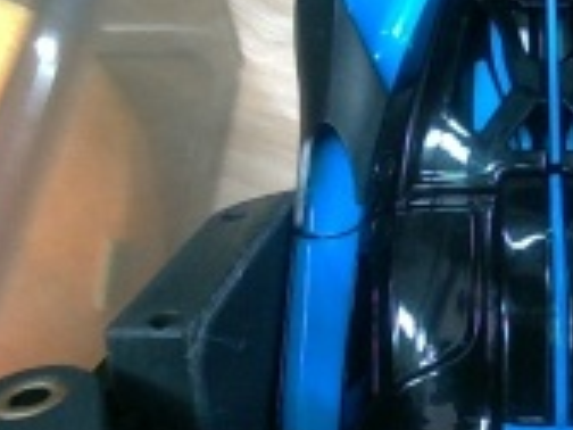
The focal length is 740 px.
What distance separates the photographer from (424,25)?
0.086 meters

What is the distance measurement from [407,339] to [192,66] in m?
0.209

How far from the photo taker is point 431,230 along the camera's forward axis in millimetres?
83

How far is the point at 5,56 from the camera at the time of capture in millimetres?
208

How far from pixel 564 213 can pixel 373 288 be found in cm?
2.3

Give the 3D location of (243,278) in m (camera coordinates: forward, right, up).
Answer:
(0.076, -0.004, -0.006)

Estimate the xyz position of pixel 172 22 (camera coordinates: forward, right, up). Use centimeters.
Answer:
(24.8, -3.4, 6.1)

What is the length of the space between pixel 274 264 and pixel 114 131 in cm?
13.5

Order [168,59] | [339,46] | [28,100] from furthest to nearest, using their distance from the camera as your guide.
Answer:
1. [168,59]
2. [28,100]
3. [339,46]

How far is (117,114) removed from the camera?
0.211 m

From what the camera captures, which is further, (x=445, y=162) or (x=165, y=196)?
(x=165, y=196)

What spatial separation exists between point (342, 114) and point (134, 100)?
0.145 m

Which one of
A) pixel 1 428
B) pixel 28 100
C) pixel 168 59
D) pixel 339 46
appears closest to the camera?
pixel 1 428

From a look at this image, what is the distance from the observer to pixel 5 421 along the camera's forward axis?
0.067 metres

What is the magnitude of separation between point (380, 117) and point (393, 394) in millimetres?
31

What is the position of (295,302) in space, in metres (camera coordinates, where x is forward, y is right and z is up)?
(0.084, 0.001, -0.010)

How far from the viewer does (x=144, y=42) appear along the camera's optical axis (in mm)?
225

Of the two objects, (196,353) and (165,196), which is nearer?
(196,353)

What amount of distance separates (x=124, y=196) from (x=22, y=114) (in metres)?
0.068

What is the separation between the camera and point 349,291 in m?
0.082

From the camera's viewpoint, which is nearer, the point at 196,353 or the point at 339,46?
the point at 196,353

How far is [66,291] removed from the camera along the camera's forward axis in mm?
185

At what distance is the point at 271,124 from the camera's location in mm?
296
